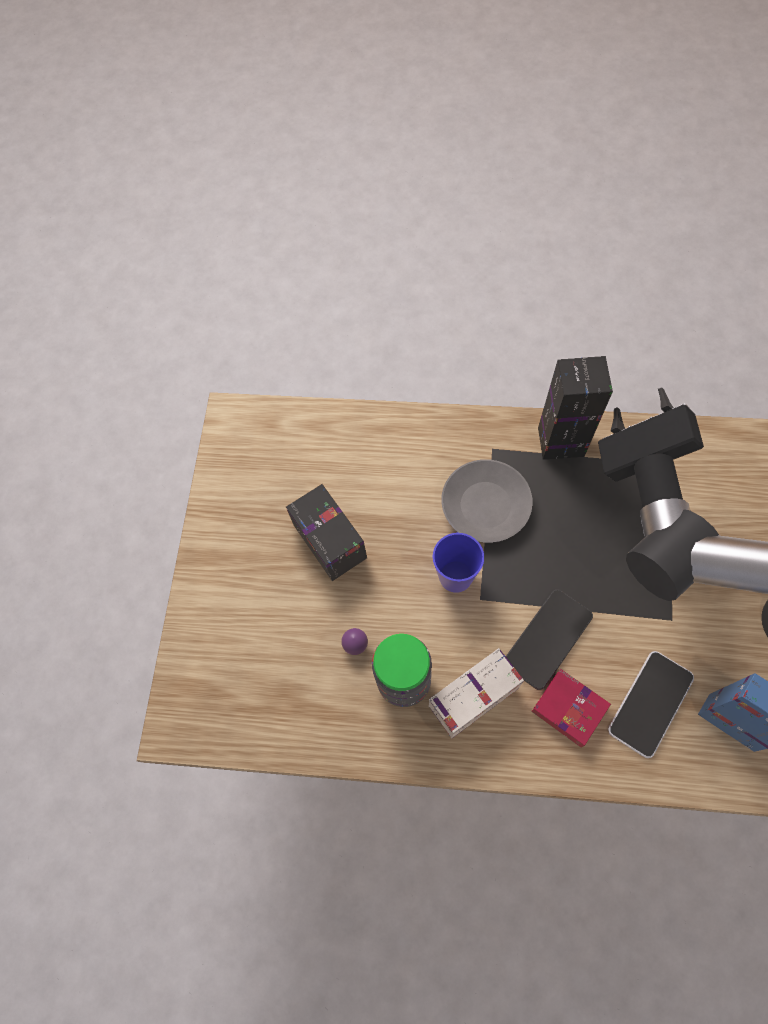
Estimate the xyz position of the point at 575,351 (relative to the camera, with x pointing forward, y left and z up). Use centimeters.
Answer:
(240.9, -61.3, 51.3)

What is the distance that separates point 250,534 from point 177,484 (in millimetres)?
1068

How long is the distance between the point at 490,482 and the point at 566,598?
0.790 ft

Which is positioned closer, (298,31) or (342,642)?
(342,642)

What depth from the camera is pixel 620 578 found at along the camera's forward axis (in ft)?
4.10

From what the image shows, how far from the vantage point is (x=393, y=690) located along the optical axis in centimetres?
106.5

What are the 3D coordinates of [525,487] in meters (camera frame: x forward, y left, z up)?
(1.295, -0.243, 0.042)

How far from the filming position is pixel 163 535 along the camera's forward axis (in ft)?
7.33

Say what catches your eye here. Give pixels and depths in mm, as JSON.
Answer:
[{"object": "plate", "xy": [487, 500], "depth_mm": 1310}, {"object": "phone", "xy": [651, 704], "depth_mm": 1161}]

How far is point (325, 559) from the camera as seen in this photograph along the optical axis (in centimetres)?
119.5

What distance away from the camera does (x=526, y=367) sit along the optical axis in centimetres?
239.5

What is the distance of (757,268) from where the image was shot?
2499 mm

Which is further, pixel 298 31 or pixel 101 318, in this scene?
pixel 298 31

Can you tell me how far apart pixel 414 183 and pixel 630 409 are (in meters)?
1.15

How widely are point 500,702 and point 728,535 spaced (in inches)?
19.00

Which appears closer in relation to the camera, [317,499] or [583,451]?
[317,499]

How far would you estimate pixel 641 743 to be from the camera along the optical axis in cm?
114.0

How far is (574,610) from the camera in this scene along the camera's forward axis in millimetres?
1223
